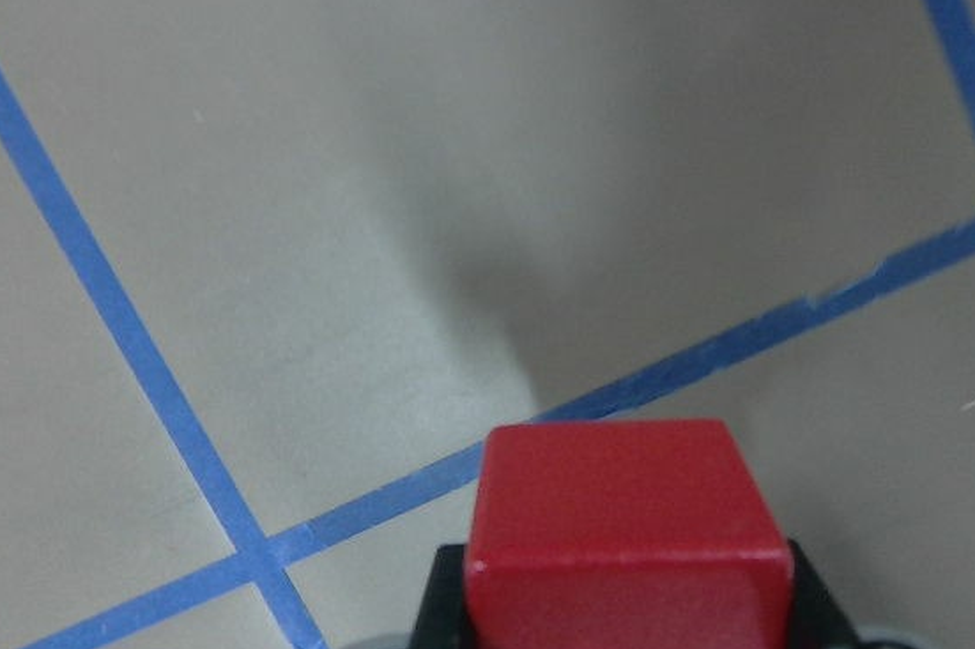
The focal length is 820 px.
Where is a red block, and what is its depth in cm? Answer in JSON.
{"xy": [627, 565], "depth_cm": 12.7}
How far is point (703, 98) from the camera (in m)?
0.219
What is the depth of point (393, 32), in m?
0.218
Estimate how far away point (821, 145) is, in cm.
22.0
